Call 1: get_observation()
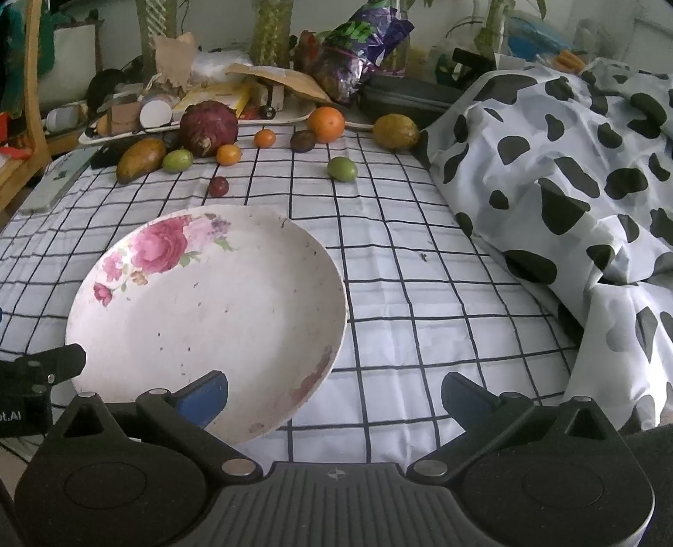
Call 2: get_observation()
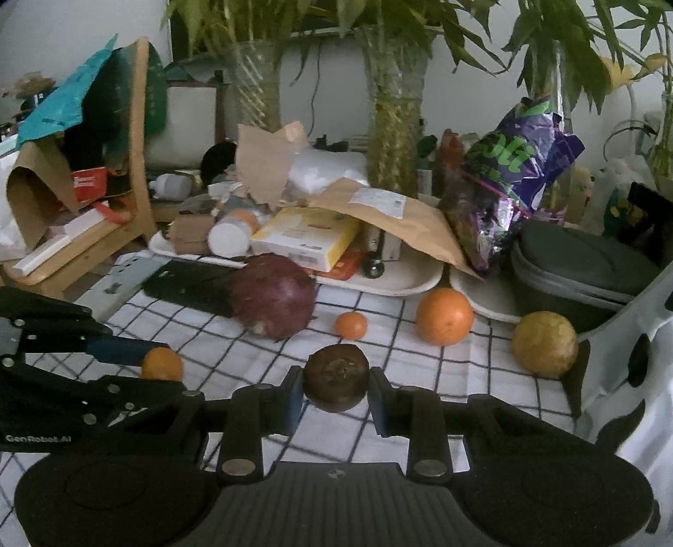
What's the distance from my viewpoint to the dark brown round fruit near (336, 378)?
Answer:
About 13.2cm from the camera.
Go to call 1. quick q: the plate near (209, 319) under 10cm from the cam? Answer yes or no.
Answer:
No
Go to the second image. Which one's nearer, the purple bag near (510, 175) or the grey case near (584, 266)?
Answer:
Pretty sure it's the grey case.
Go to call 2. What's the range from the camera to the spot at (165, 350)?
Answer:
It's 17.5cm away.
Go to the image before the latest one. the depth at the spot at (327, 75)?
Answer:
The spot at (327, 75) sits about 47.1cm away.
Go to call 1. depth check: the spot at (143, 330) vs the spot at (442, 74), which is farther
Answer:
The spot at (442, 74) is further away.
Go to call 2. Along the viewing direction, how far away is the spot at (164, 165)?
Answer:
Maybe 86.9cm.
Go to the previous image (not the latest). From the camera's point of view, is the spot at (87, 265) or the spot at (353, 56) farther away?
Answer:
My answer is the spot at (353, 56).
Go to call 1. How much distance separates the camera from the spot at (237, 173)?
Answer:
Approximately 36.4cm.
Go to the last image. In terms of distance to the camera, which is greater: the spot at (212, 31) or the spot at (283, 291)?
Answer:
The spot at (212, 31) is more distant.
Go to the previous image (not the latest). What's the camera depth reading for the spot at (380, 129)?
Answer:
Looks like 41.7cm.
